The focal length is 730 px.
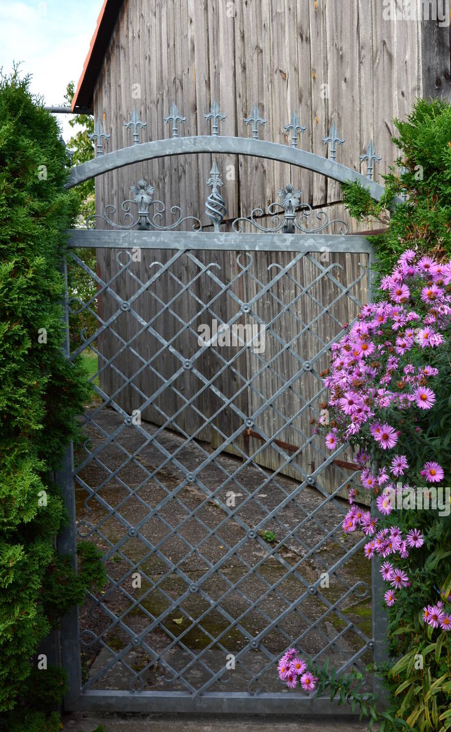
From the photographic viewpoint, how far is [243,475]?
6.97 metres

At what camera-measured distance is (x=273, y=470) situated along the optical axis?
692 cm

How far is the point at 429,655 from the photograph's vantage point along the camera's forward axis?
2711 millimetres

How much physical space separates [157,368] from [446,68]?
575 centimetres

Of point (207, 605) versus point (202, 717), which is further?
point (207, 605)

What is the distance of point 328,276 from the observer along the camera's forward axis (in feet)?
11.3

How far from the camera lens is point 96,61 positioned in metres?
11.6

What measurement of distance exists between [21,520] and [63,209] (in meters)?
1.20

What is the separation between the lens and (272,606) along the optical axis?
14.3 feet

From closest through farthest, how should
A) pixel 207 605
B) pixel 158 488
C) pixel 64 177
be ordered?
1. pixel 64 177
2. pixel 207 605
3. pixel 158 488

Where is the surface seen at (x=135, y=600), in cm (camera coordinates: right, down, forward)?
(-41, 107, 332)

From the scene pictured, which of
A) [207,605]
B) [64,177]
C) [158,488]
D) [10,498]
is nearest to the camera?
[10,498]

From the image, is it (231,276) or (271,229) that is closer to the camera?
(271,229)

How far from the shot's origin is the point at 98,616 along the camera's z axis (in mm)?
4307

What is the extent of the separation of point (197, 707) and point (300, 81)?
4.66m

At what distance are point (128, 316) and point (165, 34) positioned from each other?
148 inches

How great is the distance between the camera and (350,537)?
18.6 feet

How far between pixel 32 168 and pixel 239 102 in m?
4.54

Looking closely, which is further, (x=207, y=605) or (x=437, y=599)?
(x=207, y=605)

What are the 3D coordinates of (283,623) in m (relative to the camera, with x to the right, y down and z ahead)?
(0.33, 1.47, 4.18)

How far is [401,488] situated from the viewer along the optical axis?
8.58 ft

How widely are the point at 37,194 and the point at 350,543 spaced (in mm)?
3610

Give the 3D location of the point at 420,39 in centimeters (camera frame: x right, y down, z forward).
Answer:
(113, -189, 421)
